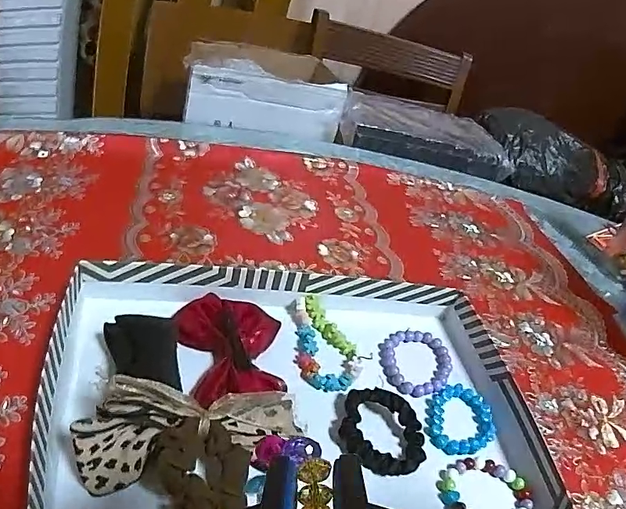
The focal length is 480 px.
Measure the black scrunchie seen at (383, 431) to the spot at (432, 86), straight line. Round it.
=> Straight line: 40 inches.
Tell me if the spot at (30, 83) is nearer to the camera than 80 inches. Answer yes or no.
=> Yes.
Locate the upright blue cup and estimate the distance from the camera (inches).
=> I can't find the upright blue cup in this picture.
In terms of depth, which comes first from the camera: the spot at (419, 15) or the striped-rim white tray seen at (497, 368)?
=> Going with the striped-rim white tray seen at (497, 368).
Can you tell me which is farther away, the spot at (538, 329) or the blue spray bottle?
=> This image doesn't seem to have a blue spray bottle in it.
